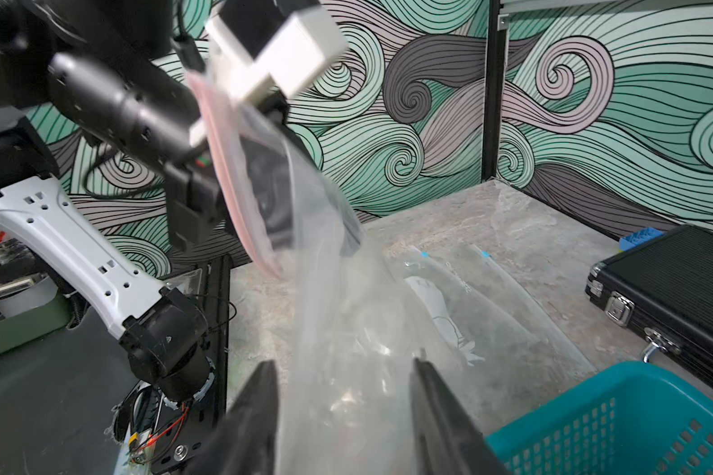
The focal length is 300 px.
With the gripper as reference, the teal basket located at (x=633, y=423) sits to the right.
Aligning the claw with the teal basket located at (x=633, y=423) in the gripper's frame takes 26.6 centimeters to the right and 20.8 centimeters down.
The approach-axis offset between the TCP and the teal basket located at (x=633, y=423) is 10.8 centimeters.
